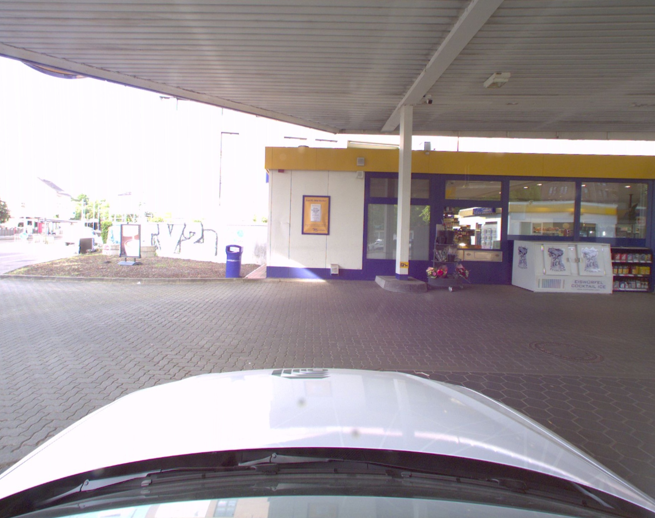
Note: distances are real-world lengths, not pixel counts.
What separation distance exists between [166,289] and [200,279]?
3.51 ft

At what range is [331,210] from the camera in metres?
9.33

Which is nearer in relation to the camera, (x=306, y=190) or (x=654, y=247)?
(x=306, y=190)

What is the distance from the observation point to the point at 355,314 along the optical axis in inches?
243

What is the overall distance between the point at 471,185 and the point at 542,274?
3137 millimetres

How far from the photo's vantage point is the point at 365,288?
8490 mm

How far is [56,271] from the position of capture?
1059 cm

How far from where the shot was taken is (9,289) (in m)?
8.51

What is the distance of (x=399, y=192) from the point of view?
28.5ft

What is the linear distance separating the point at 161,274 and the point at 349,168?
6.26 meters

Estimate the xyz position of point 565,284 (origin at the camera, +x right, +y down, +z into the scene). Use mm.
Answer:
(5612, 564, 8854)

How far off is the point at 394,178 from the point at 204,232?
32.4 feet

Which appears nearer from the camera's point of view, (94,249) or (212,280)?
(212,280)

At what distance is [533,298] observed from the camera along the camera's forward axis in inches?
317

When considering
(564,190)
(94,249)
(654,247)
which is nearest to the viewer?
(654,247)

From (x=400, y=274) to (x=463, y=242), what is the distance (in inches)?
170

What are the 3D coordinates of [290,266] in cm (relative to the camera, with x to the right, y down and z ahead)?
(-106, 18, 935)

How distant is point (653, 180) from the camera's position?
983 centimetres

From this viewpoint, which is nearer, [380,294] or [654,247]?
[380,294]

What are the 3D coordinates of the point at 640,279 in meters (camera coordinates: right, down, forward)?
(7.81, 0.47, 9.51)

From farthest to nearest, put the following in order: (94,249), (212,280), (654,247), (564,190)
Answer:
(94,249)
(564,190)
(654,247)
(212,280)

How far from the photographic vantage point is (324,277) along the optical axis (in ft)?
31.1

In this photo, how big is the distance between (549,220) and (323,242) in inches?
414
